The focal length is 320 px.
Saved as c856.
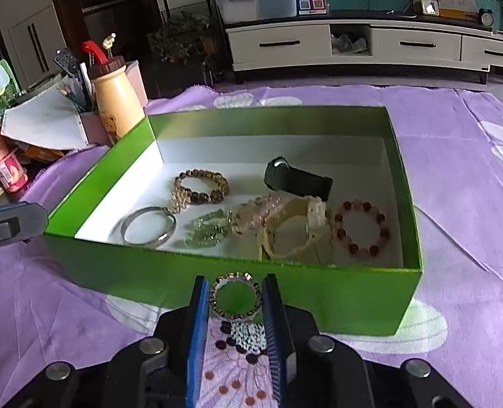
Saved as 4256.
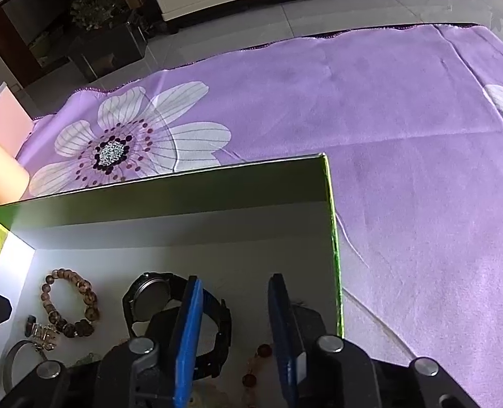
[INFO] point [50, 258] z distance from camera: 24 cm
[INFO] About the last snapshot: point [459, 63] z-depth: 26 cm
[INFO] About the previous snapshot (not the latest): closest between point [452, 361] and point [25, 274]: Point [452, 361]
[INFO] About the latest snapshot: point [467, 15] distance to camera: 111 cm
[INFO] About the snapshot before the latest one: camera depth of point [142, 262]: 19 cm
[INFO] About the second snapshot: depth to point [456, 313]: 15 cm
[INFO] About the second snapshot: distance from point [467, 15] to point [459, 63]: 145 cm
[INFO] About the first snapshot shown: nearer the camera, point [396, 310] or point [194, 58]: Point [396, 310]
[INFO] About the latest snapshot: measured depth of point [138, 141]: 31 cm
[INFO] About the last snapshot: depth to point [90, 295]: 20 cm
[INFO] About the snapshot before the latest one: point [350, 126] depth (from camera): 31 cm
